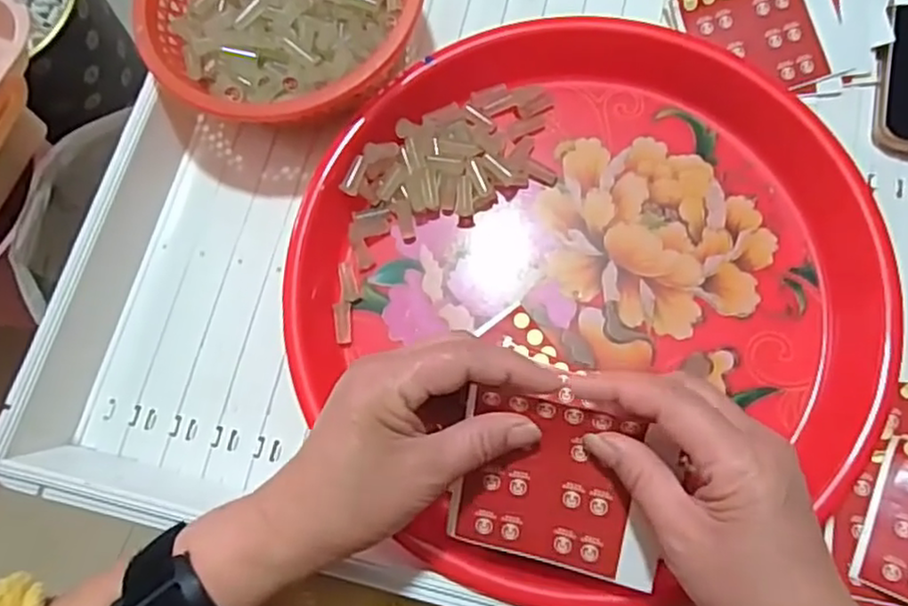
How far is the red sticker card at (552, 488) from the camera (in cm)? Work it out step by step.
Edges: (446, 527), (649, 529)
Real span ~ 9.4 cm
Apparent span = sqrt((649 - 446)**2 + (529 - 527)**2) = 203 px
Focal length ~ 680 px
Distance from the camera = focal length * real span / apparent span = 680 * 9.4 / 203 = 31.5 cm
